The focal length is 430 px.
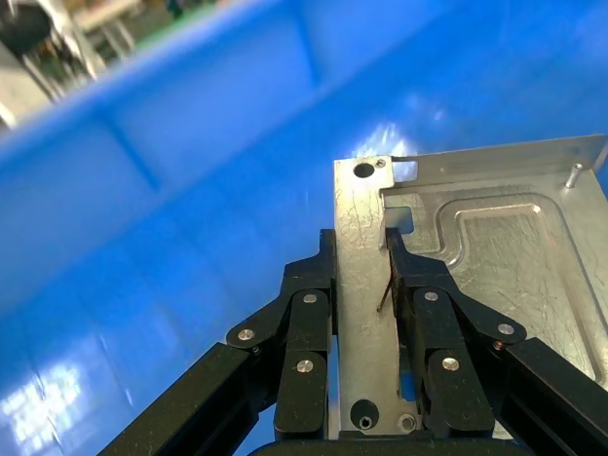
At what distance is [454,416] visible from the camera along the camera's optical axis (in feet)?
0.261

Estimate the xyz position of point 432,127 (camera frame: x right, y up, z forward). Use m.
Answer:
(0.077, 0.061, 0.251)

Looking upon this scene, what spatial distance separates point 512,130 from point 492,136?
0.041ft

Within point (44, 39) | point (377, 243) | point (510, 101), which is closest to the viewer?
point (377, 243)

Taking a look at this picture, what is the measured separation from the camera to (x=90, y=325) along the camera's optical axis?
226mm

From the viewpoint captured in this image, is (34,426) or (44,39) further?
(44,39)

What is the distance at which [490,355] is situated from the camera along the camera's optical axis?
0.102 m

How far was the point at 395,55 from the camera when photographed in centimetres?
27.8

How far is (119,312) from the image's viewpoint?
227 mm

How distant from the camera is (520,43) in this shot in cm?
27.2

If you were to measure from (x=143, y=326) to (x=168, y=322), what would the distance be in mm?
13

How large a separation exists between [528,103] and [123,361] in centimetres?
26.6

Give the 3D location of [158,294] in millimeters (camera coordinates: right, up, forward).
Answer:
(-76, -35, 228)

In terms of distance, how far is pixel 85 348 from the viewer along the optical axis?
0.723 feet

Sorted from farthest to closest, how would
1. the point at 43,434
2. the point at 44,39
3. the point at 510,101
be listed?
the point at 44,39 > the point at 510,101 > the point at 43,434

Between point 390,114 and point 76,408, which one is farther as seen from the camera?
point 390,114

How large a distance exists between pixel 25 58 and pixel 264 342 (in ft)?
2.324

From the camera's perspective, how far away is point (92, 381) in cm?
21.1

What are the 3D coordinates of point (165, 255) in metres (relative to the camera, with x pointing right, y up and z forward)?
(-0.076, -0.015, 0.240)

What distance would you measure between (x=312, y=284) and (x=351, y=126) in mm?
157

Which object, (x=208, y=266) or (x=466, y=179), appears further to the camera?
(x=208, y=266)

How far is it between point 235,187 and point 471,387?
0.193 meters

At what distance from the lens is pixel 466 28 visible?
11.12 inches
